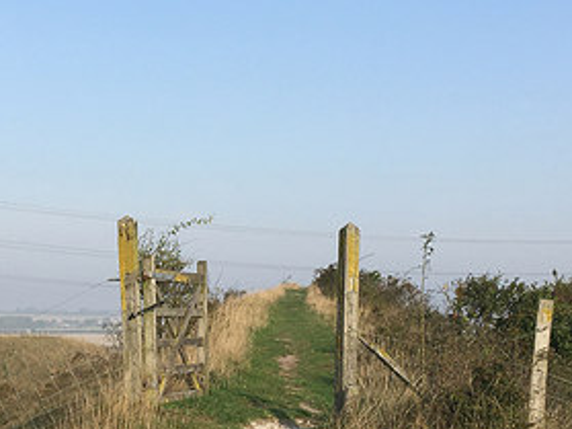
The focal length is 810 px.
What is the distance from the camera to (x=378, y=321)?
2448 cm

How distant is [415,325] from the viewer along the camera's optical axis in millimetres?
15402

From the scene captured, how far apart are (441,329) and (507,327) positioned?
5090mm

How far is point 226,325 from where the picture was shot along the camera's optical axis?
895 inches

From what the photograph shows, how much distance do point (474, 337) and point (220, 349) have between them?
668cm

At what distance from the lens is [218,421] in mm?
12184

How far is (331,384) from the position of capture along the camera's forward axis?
1800 cm

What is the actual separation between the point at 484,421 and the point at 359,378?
2.56 meters

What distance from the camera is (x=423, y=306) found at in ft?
45.1

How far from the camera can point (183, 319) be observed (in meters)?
14.0

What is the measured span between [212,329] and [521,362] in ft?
36.0

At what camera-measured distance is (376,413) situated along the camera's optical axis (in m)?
12.3

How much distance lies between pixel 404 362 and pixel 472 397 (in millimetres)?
1986

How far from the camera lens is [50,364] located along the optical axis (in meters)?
25.2

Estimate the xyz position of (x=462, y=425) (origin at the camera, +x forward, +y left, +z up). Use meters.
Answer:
(11.25, -2.33, -2.86)

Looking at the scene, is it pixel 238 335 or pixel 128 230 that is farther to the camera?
pixel 238 335

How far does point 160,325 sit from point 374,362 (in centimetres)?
359

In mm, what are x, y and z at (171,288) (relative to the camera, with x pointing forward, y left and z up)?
(14571, 2079, -1345)

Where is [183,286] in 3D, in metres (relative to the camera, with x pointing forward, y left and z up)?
(15.83, 2.01, -1.42)

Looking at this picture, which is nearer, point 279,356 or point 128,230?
point 128,230
